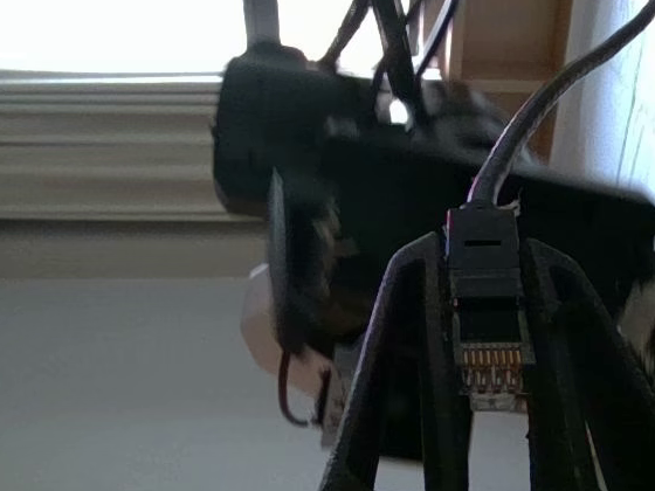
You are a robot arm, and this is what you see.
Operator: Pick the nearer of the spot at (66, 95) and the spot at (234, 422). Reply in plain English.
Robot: That's the spot at (234, 422).
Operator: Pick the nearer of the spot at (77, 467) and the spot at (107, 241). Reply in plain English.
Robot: That's the spot at (77, 467).
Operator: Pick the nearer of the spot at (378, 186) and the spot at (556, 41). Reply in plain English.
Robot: That's the spot at (378, 186).
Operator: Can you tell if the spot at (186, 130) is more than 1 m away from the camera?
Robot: yes
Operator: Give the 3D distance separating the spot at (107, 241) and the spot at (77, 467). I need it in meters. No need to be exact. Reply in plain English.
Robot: Estimated: 1.0 m.
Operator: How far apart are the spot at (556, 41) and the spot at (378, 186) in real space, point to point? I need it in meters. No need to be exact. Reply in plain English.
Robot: The distance is about 2.3 m.
